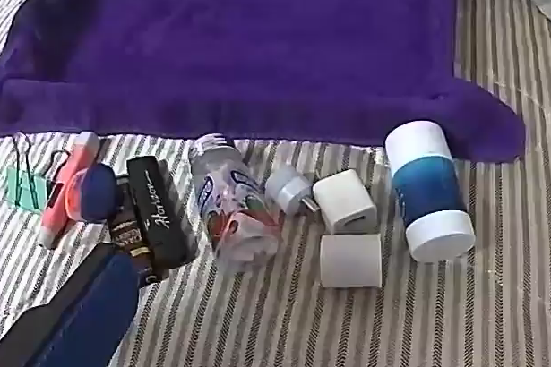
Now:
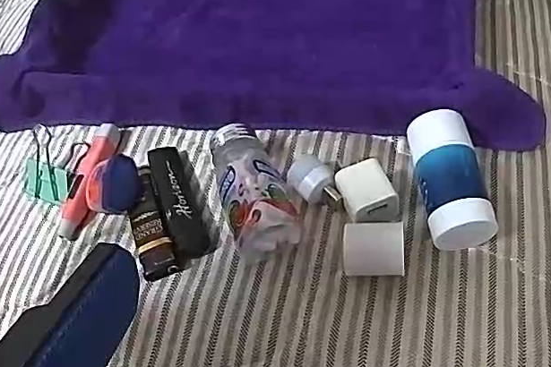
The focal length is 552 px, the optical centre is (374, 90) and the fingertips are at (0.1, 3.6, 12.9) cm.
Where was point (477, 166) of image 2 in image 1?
[455, 178]
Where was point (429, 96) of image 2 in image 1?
[410, 106]
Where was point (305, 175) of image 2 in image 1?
[283, 186]
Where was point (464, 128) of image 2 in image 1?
[443, 139]
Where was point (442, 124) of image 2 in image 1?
[420, 136]
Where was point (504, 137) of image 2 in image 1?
[484, 148]
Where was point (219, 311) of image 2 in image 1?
[196, 322]
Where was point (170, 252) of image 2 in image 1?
[148, 262]
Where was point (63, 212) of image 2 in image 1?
[42, 221]
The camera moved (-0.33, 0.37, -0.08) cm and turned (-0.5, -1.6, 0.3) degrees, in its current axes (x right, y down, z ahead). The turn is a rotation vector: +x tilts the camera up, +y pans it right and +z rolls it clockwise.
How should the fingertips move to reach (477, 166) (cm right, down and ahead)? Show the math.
Match in image 1: (455, 178)
Lens distortion: small
Without the rotation = (455, 178) rotated by (0.5, 1.6, -0.3) degrees = (471, 173)
Parallax in y = 173 - 166 = 7 px, too small to triangulate
Estimated depth: about 29.9 cm
Right of the camera = (x - centre x) * depth / focal length = (477 - 374) * 29.9 / 552 = 5.6 cm
Down from the camera = (y - centre y) * depth / focal length = (166 - 90) * 29.9 / 552 = 4.1 cm
From the fingertips = (right, down, depth) - fingertips = (5.6, 4.1, 29.9) - (0.1, 3.6, 12.9) = (5.5, 0.5, 17.0) cm
Would closing now pinch that exact spot? no
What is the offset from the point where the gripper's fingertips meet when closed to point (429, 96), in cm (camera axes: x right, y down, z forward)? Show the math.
Match in image 1: (410, 106)
Lens distortion: small
Without the rotation = (410, 106) rotated by (0.5, 1.6, -0.3) degrees = (426, 101)
Parallax in y = 101 - 96 = 5 px, too small to triangulate
Estimated depth: about 32.4 cm
Right of the camera = (x - centre x) * depth / focal length = (429 - 374) * 32.4 / 552 = 3.2 cm
Down from the camera = (y - centre y) * depth / focal length = (96 - 90) * 32.4 / 552 = 0.4 cm
From the fingertips = (right, down, depth) - fingertips = (3.2, 0.4, 32.4) - (0.1, 3.6, 12.9) = (3.1, -3.2, 19.5) cm
Would closing now pinch that exact spot? no
